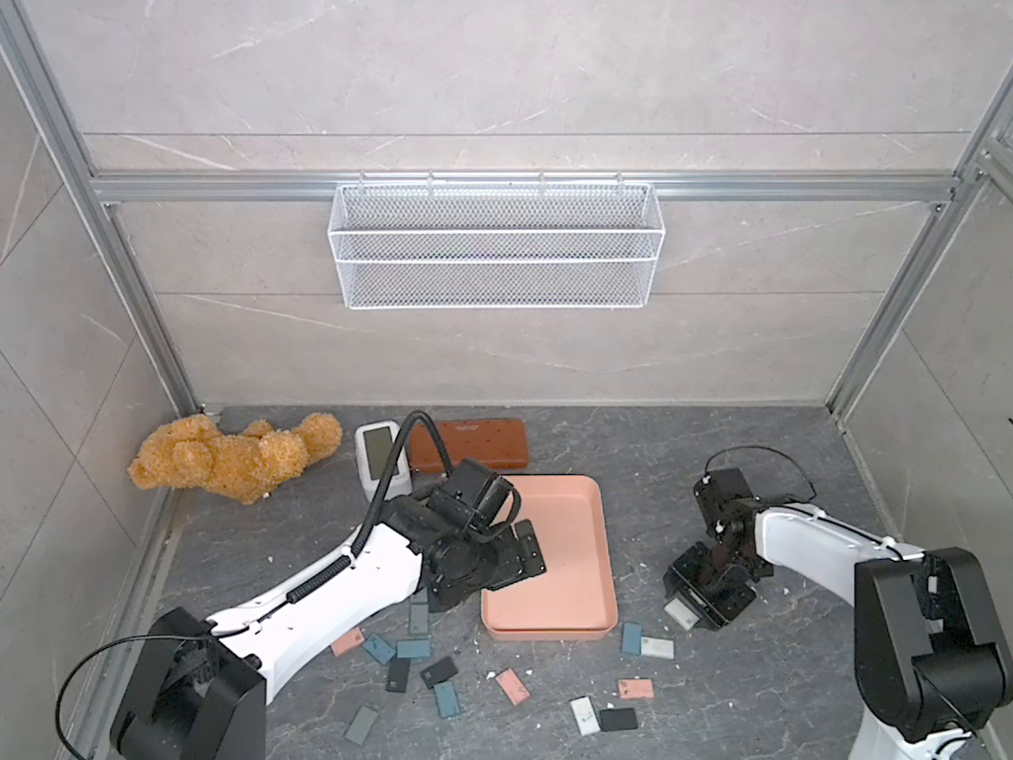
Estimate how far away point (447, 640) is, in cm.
95.1
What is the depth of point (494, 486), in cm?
68.9
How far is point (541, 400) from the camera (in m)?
1.269
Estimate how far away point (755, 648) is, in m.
0.947
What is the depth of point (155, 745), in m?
0.467
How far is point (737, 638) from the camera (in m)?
0.957
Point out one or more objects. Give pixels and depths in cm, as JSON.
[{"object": "teal eraser pile", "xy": [376, 647], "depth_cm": 93.3}, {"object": "black eraser pile", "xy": [439, 671], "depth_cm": 92.1}, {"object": "pink eraser", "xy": [513, 687], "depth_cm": 89.9}, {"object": "teal eraser pile bottom", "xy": [448, 701], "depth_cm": 88.9}, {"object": "grey eraser", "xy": [361, 724], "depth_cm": 87.4}, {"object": "black eraser front", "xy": [610, 718], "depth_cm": 88.7}]
